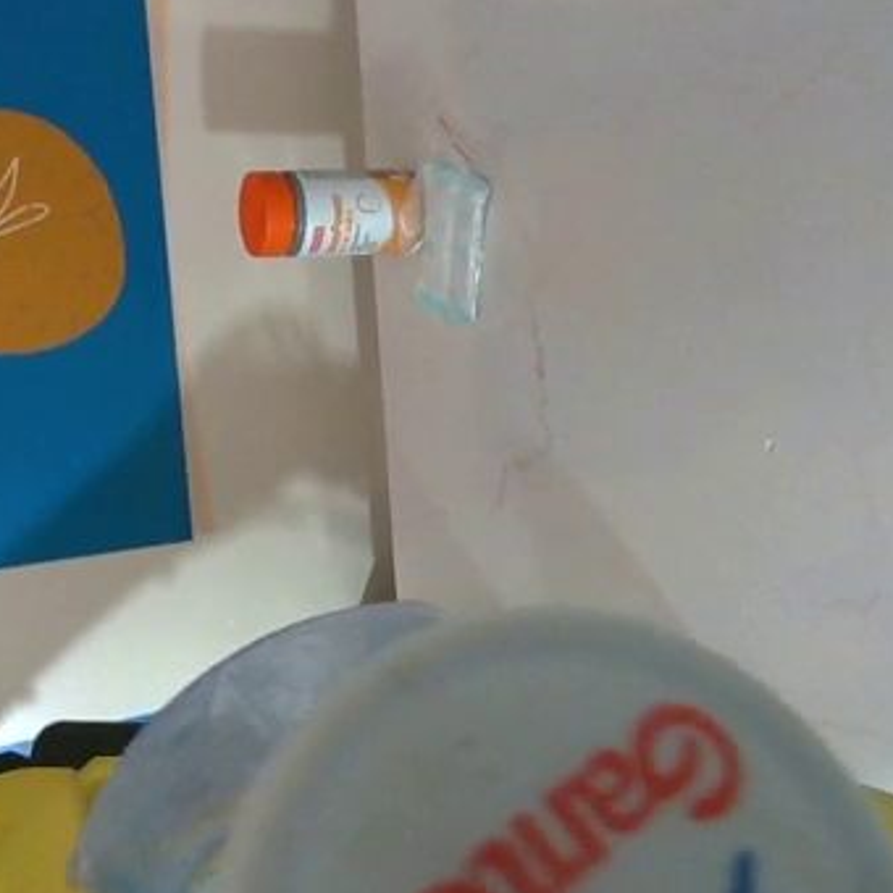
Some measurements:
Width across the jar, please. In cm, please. roughly 5.0 cm
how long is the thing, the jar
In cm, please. roughly 11.1 cm
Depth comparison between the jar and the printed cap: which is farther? the jar
